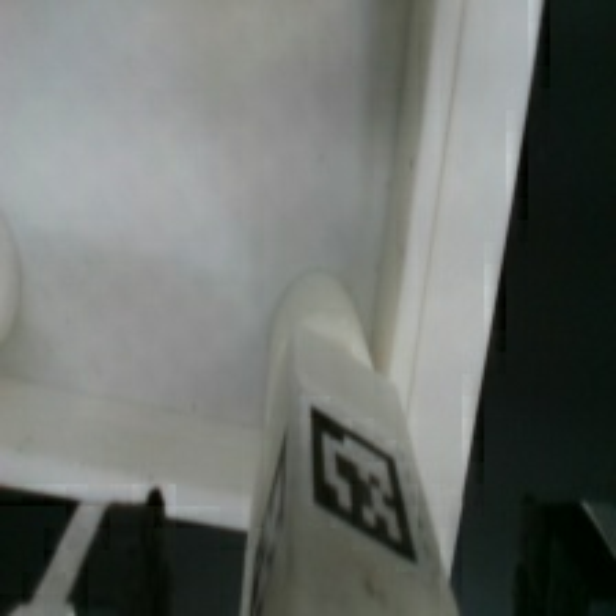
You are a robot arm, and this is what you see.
[request] From where the camera is, is point [6, 433] the more distant one compared to point [375, 499]? Answer yes or no.
[reply] Yes
[request] How far is point [375, 499] away from point [449, 474]? Tell me briefly.
[reply] approx 6.3 cm
[request] Let me know whether point [449, 474] is farther from the camera than 30 cm. Answer yes or no.
[reply] No
[request] Checking: how far is point [595, 438] from point [75, 350]? Tell me briefly.
[reply] Roughly 19.3 cm.
[request] Based on this photo, what's the distance between point [6, 433] and point [15, 375]? Tell me briefly.
[reply] It's about 2.1 cm.
[request] Depth estimate for point [75, 350], please. Tell me briefly.
[reply] Depth: 14.8 cm.
[request] Guess how far point [595, 438] is from the lens. Tell me briefly.
[reply] Approximately 16.9 cm.
[request] I want to know how far point [15, 375] is from the camera. Tell me briefly.
[reply] It's about 14.8 cm away.
